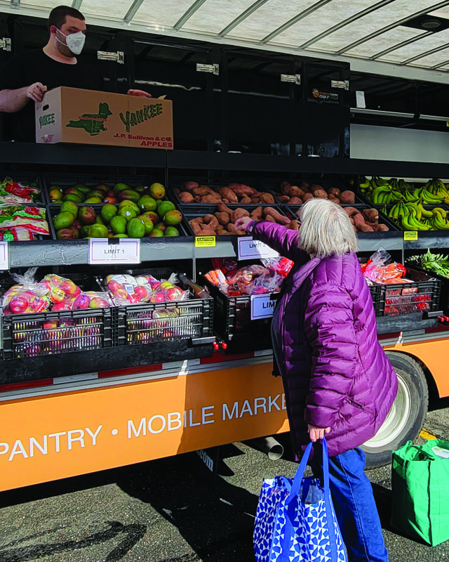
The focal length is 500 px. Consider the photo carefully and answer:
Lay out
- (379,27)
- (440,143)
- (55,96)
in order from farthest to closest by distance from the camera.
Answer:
(440,143) > (379,27) > (55,96)

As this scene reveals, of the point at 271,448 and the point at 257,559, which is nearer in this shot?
the point at 257,559

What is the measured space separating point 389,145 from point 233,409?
4.97 metres

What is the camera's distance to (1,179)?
141 inches

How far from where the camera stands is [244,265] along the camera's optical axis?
3.98 metres

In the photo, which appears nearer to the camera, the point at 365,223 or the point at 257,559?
the point at 257,559

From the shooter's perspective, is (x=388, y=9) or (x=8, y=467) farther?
(x=388, y=9)

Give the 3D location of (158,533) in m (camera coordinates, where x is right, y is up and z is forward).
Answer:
(-0.38, -1.46, 2.93)

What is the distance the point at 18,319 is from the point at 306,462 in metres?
1.57

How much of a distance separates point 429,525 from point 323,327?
142cm

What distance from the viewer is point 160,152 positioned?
346 centimetres

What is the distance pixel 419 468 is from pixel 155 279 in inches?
79.7

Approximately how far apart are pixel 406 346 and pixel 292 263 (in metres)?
1.04

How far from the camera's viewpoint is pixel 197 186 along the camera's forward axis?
4.03m

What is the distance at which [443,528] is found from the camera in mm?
2859

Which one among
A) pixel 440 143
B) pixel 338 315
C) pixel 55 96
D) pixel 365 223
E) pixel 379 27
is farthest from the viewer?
pixel 440 143

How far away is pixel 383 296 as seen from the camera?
3.46m

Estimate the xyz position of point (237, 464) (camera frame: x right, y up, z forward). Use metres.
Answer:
(0.10, -1.37, 3.77)

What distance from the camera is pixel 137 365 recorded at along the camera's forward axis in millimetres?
2834

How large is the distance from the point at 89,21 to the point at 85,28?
36.9 inches

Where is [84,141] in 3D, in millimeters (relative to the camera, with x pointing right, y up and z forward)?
(-877, 872, 3158)

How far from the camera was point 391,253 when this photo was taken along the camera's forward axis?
14.4 ft

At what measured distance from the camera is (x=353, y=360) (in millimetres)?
2377
